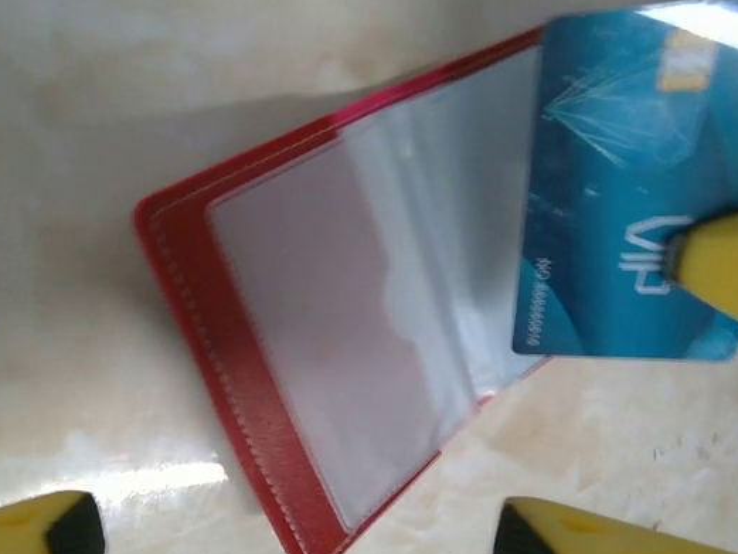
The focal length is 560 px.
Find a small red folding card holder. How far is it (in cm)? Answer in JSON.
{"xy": [335, 264], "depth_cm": 13.4}
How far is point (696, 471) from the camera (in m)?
0.260
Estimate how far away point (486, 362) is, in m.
0.174
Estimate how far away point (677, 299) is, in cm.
13.4
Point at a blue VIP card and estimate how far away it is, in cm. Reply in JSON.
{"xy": [643, 153], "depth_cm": 11.9}
